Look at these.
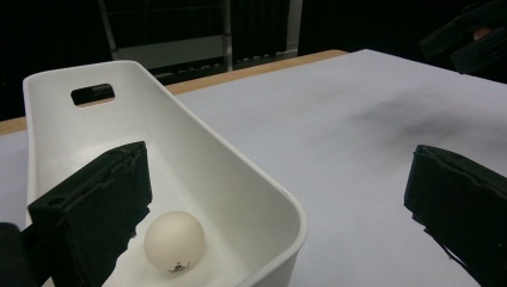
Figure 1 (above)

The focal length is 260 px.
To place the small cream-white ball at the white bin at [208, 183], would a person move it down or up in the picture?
up
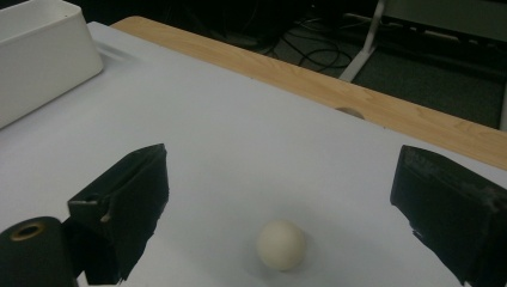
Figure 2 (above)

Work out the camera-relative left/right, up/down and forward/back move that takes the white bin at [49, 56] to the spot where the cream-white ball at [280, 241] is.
28.9 cm right, then 19.0 cm down, then 13.9 cm back
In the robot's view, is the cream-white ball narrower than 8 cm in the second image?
yes
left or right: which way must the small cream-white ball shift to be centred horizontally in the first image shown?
right
